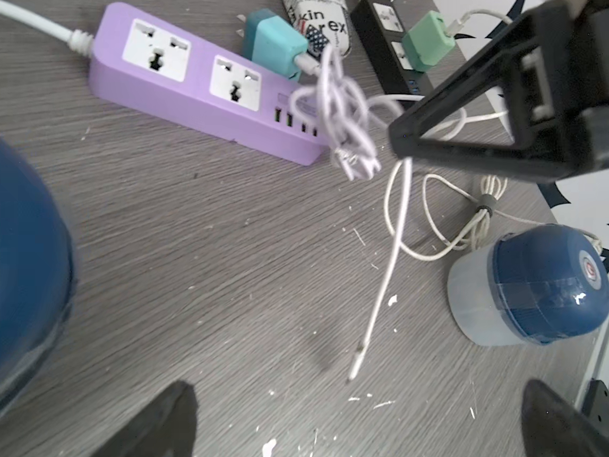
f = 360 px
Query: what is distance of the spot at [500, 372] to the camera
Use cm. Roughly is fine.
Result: Roughly 34 centimetres
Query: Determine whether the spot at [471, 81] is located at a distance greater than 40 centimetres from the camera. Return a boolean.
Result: False
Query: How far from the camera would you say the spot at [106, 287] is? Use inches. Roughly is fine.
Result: Roughly 8 inches
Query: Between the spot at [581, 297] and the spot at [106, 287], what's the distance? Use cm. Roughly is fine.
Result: Roughly 31 centimetres
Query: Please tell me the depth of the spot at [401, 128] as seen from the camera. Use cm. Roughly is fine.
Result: Roughly 17 centimetres
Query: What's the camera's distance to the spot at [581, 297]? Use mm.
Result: Roughly 242 millimetres
